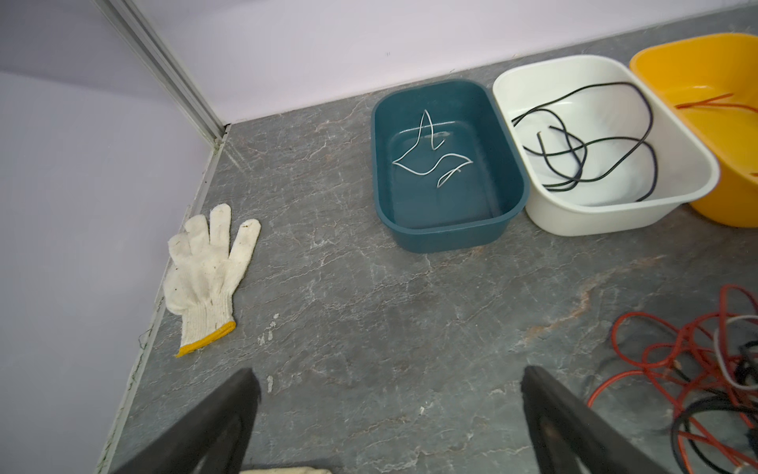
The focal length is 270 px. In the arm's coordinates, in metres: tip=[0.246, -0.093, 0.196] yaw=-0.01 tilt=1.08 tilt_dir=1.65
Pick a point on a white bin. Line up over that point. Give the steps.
White bin: pixel (594, 219)
Where the gripper would land: (413, 415)
Error right in the picture ≈ 0.192 m
Error up in the picture ≈ 0.147 m
Picture right, in the arm's axes = (cos(yaw), sin(yaw)) = (cos(-0.01), sin(-0.01)) = (1.000, -0.010)
Picture up, in the arm's axes = (-sin(yaw), cos(yaw)) = (0.010, 1.000)
Move = error right × picture right + error up × picture up = 0.192 × (1.000, -0.010) + 0.147 × (0.010, 1.000) = (0.193, 0.145) m
Target = tip + move = (0.246, -0.093) + (0.193, 0.145) = (0.439, 0.052) m
Length of the move = √(0.193² + 0.145²) = 0.241 m
Lined up before moving (within 0.02 m)? 0.241 ≥ 0.02, so no
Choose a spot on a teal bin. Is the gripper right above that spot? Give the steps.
Teal bin: pixel (447, 240)
Where the gripper would land: (413, 415)
Error right in the picture ≈ 0.050 m
Error up in the picture ≈ 0.145 m
Picture right, in the arm's axes = (cos(yaw), sin(yaw)) = (cos(-0.01), sin(-0.01)) = (1.000, -0.010)
Picture up, in the arm's axes = (-sin(yaw), cos(yaw)) = (0.010, 1.000)
Move = error right × picture right + error up × picture up = 0.050 × (1.000, -0.010) + 0.145 × (0.010, 1.000) = (0.051, 0.144) m
Target = tip + move = (0.246, -0.093) + (0.051, 0.144) = (0.297, 0.051) m
Length of the move = √(0.051² + 0.144²) = 0.153 m
Lined up (within 0.02 m)? 0.153 ≥ 0.02, so no
